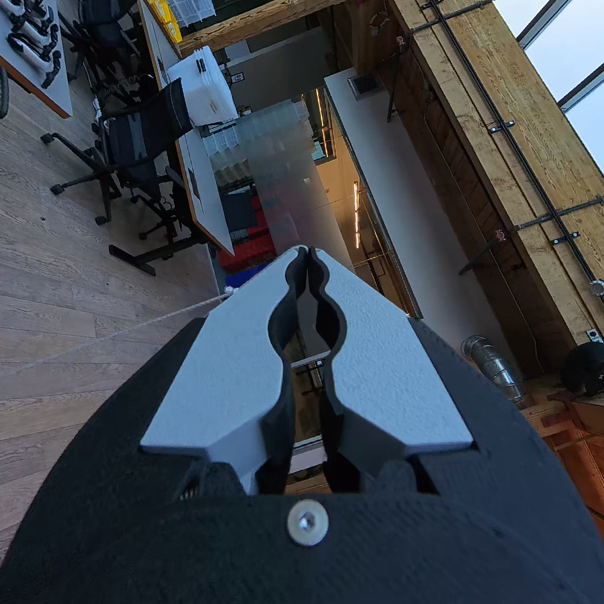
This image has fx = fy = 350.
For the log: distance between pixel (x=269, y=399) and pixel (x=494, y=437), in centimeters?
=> It comes to 4.4 centimeters.
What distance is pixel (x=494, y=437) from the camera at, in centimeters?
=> About 6.6 centimeters.
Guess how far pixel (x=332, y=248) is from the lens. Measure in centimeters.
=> It's about 460.2 centimeters away.
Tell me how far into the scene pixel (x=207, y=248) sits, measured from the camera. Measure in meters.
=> It's roughly 4.921 meters from the lens.
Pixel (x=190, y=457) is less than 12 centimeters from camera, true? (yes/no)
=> yes
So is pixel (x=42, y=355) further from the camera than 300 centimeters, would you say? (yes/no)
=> no
